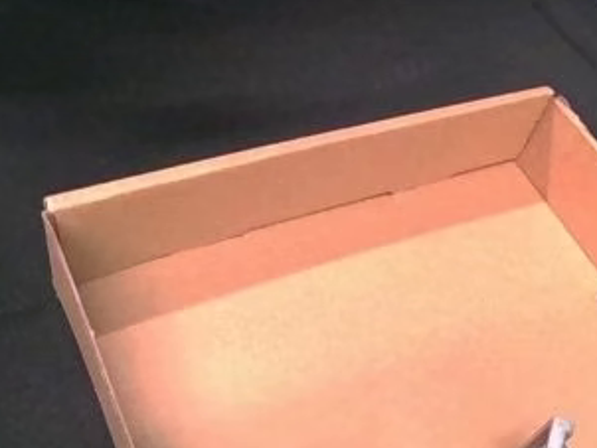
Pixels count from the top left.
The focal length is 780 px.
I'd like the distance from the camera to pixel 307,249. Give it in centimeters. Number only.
28.7

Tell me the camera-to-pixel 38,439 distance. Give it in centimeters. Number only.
22.9

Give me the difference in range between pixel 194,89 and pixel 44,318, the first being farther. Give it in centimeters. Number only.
7.6

